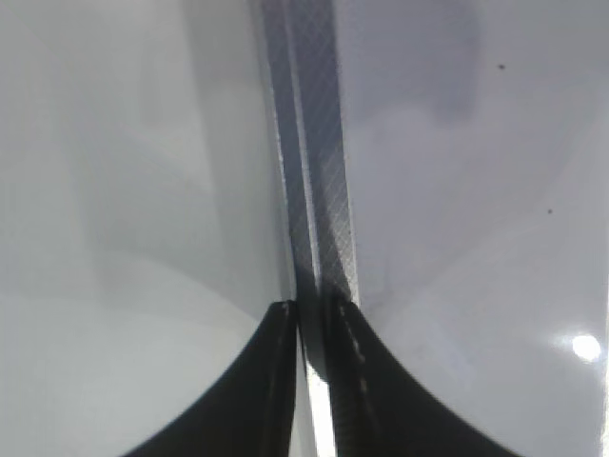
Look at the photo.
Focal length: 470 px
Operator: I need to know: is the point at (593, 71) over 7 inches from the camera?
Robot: Nope.
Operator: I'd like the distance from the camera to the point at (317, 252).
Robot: 4.6 inches.
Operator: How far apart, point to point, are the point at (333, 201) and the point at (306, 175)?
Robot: 0.4 inches.
